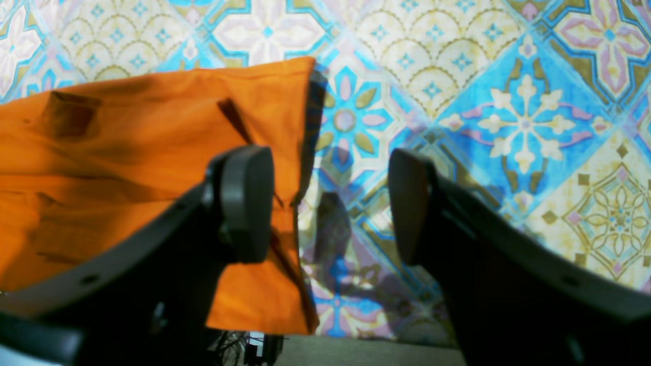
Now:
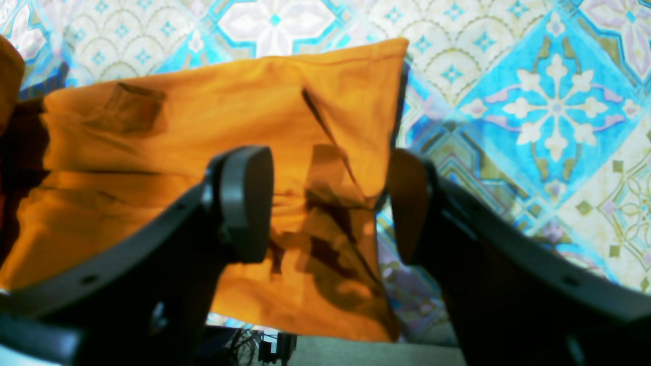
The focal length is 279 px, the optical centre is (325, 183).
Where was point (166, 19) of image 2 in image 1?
[161, 26]
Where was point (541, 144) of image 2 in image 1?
[511, 158]
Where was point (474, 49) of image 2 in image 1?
[452, 67]
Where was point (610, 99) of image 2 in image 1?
[578, 117]
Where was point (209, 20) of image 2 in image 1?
[204, 29]
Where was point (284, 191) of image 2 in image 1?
hidden
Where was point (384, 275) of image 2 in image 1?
[367, 277]
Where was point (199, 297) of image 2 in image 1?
on the gripper
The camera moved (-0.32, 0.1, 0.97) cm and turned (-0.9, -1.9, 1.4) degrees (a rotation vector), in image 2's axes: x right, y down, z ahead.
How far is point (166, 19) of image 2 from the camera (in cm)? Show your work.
In image 1: (161, 26)
Lens distortion: small
Without the rotation = (161, 26) rotated by (0.9, 1.9, -1.4) degrees = (168, 27)
Parallax in y = 27 - 19 = 8 px, too small to triangulate
Depth ~ 21.2 cm
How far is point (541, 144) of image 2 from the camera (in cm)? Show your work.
In image 1: (511, 158)
Lens distortion: small
Without the rotation = (511, 158) rotated by (0.9, 1.9, -1.4) degrees = (524, 148)
Parallax in x = 524 - 541 = -17 px
Pixels from centre = 524 - 325 = 199 px
Depth = (focal length * move right - pixels from centre * move ahead) / parallax = (279 * (-0.32) - 199 * 0.97) / (-17) = (-89.28 - 193.03) / (-17) = -282.31 / (-17) = 16.6 cm
